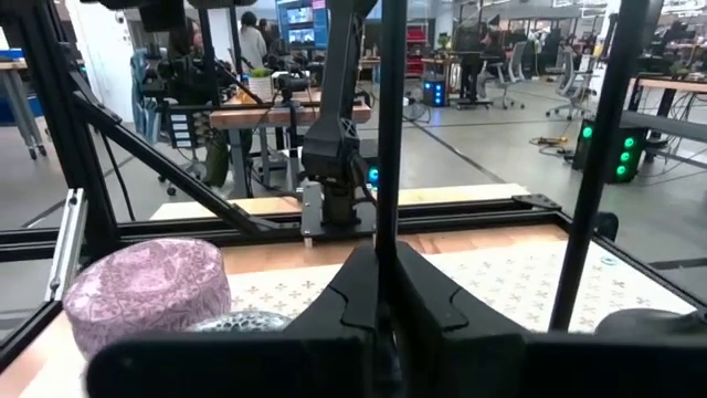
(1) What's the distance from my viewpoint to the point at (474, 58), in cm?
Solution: The point at (474, 58) has a depth from the camera of 543.7 cm.
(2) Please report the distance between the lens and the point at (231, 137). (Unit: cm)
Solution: In this image, the depth of the point at (231, 137) is roughly 179.5 cm.
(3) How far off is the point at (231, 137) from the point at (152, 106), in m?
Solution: As the crow flies, the point at (152, 106) to the point at (231, 137) is 0.408 m.
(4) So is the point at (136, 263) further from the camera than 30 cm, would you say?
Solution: No
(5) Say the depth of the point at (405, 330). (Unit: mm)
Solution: From the viewpoint of this photo, the point at (405, 330) is 82 mm away.
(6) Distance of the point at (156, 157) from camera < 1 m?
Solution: Yes
